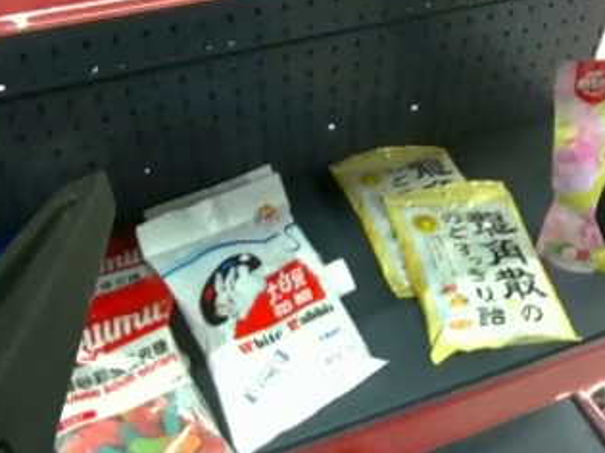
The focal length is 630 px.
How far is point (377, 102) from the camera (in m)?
0.66
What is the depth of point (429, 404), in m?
0.52
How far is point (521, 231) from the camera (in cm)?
61.0
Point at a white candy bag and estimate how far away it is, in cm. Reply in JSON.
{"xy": [229, 252], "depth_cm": 55.2}
